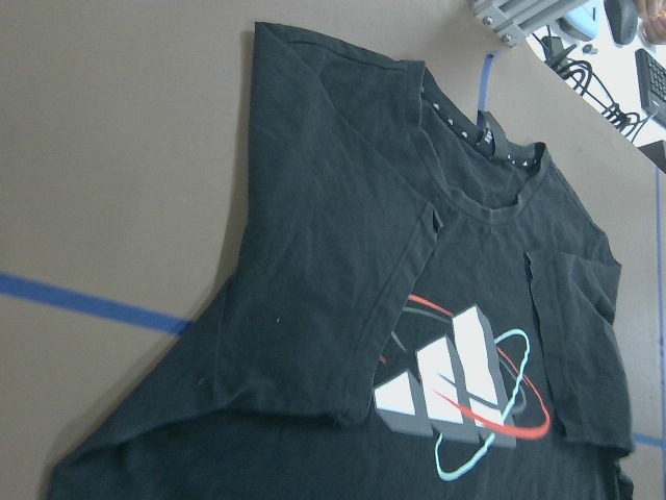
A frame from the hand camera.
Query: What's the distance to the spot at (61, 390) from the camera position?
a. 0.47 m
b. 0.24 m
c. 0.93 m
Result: b.
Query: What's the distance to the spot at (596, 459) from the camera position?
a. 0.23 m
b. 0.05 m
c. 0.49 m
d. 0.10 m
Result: c.
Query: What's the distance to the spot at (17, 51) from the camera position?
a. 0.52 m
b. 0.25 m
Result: b.
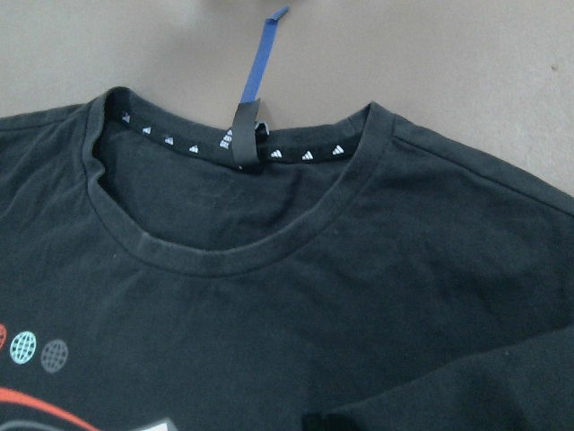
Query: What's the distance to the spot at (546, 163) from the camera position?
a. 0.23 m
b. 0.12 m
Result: a.
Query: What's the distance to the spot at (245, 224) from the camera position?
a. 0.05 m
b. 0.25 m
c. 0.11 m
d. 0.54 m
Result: b.
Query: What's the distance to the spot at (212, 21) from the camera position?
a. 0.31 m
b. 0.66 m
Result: a.
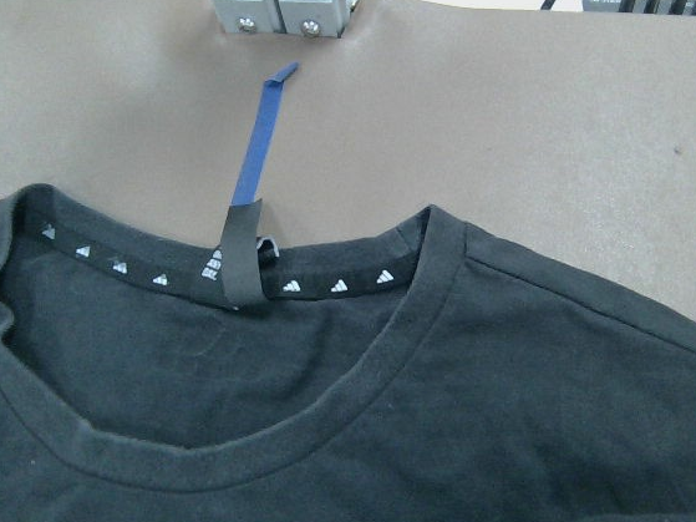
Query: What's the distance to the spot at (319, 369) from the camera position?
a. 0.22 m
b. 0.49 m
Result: a.
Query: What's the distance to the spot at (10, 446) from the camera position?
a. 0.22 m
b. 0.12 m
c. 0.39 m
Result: a.
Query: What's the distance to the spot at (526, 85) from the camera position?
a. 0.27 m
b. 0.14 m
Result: a.
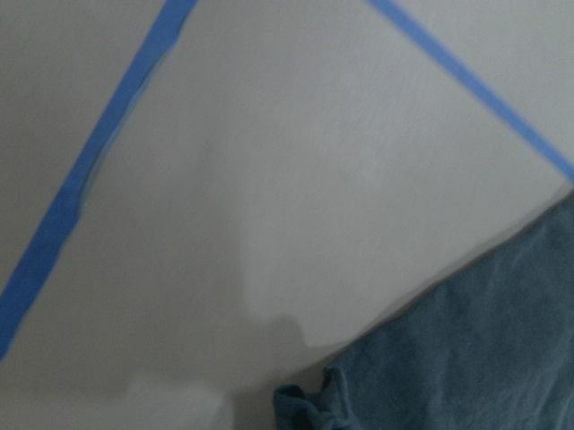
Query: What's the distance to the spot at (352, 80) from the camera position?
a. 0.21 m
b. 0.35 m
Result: a.
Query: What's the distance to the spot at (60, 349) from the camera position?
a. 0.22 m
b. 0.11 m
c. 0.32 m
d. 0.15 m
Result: d.
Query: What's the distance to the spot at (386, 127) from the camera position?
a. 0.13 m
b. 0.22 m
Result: b.
